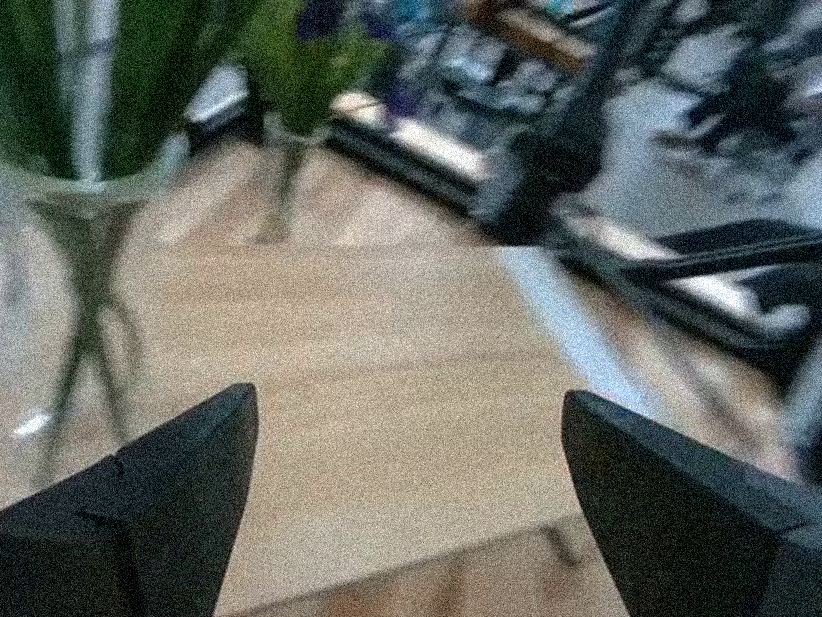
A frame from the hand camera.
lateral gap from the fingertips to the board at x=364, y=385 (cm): 1.2 left
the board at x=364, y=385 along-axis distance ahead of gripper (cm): 17.0
